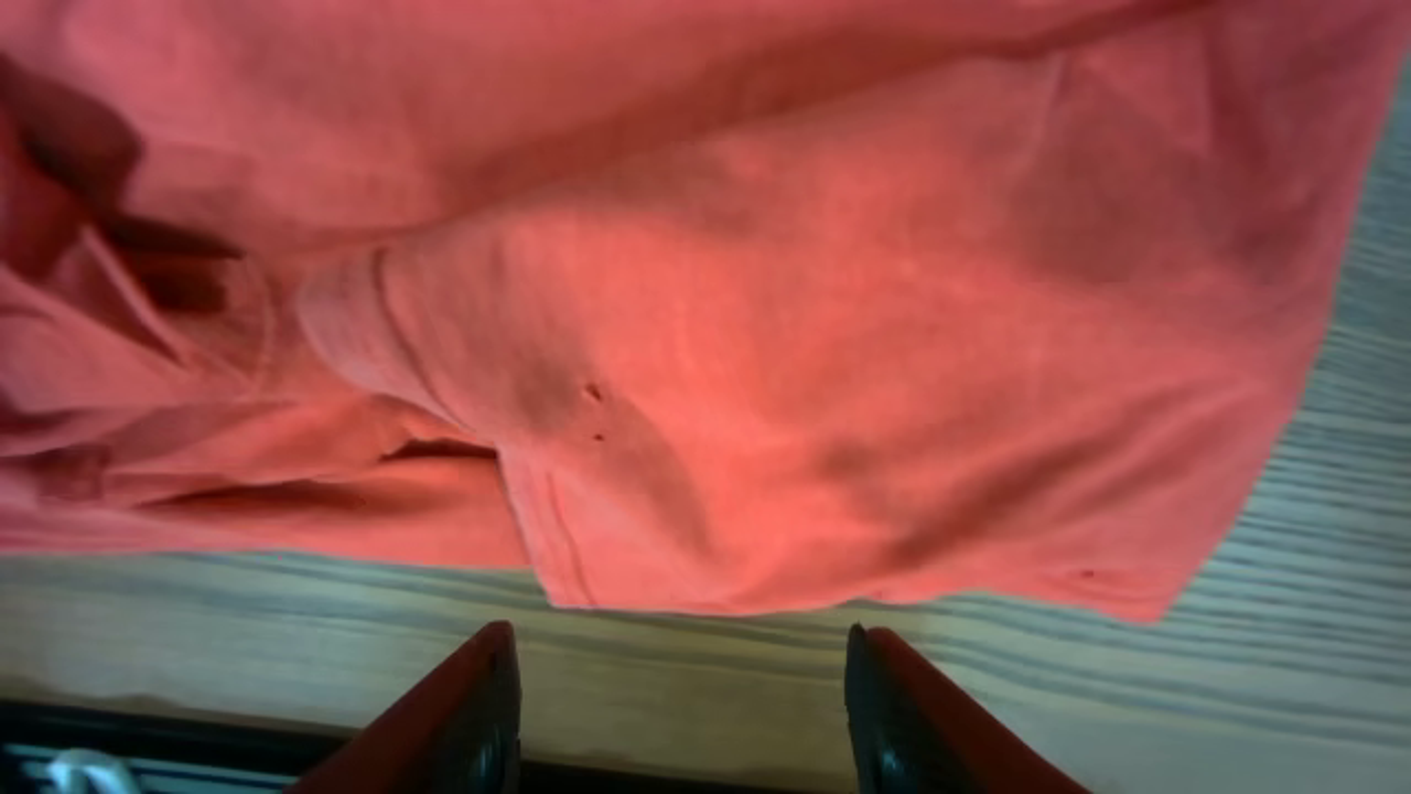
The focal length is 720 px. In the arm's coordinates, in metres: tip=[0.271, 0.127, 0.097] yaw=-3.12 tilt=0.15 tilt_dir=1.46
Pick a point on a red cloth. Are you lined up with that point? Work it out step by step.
Red cloth: at (849, 276)
Spot straight below the gripper: (708, 339)
Offset right in the picture ≈ 0.028 m
Offset up in the picture ≈ 0.020 m
Picture right, in the arm's axes = (cos(yaw), sin(yaw)) = (cos(-3.12), sin(-3.12)) = (-1.000, -0.022)
Picture up, in the arm's axes = (-sin(yaw), cos(yaw)) = (0.022, -1.000)
Move = offset right × picture right + offset up × picture up = 0.028 × (-1.000, -0.022) + 0.020 × (0.022, -1.000) = (-0.028, -0.021) m
Target = tip + move = (0.271, 0.127) + (-0.028, -0.021) = (0.243, 0.106) m
Distance to move = √((-0.028)² + (-0.021)²) = 0.035 m
Lined up (within 0.02 m)? 0.035 ≥ 0.02, so no
